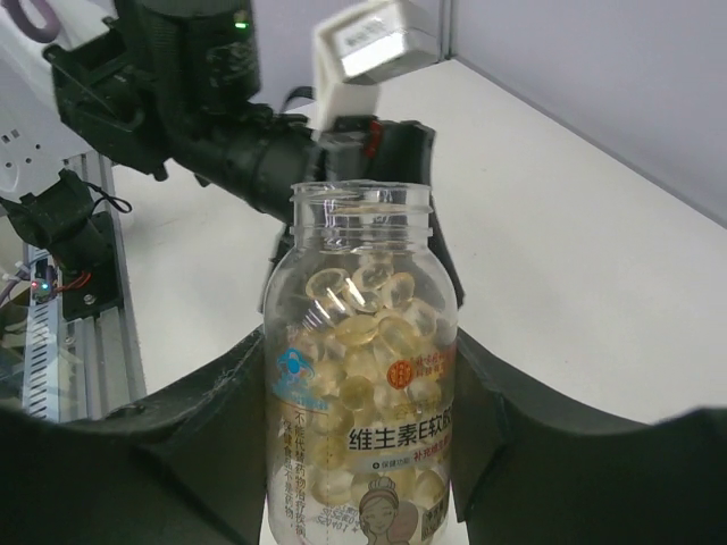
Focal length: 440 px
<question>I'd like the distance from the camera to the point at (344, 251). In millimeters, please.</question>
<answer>Roughly 97 mm.</answer>
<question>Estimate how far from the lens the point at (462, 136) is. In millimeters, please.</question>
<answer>About 730 mm.</answer>
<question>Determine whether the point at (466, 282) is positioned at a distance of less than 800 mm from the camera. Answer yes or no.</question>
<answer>Yes.</answer>
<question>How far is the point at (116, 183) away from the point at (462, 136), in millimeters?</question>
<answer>The distance is about 580 mm.</answer>
